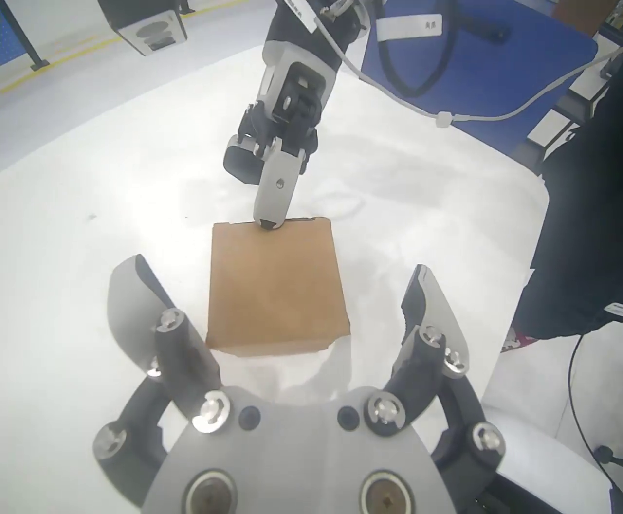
- Now determine: the carton at (274, 282) or the spot at pixel (235, 37), which is farther from the camera?
- the spot at pixel (235, 37)
- How far from the camera would you say the spot at pixel (76, 94) is (m)?
- about 1.471 m
- Give me the depth of the spot at pixel (194, 60). I need it in m.
- about 1.706 m
- Judge whether the spot at pixel (119, 197) lies more than 0.46 m away from the camera.
- no
- Distance from the carton at (274, 282) to the spot at pixel (235, 37) (m)?
- about 2.691 m
- Does the gap between the lens and the spot at pixel (256, 202) exceed 0.22 m?
- no
- What is the depth value of the spot at pixel (68, 102) (m)?
- about 1.428 m
- Along the viewing direction, how far away is the spot at pixel (495, 260) (m)?
- about 0.257 m
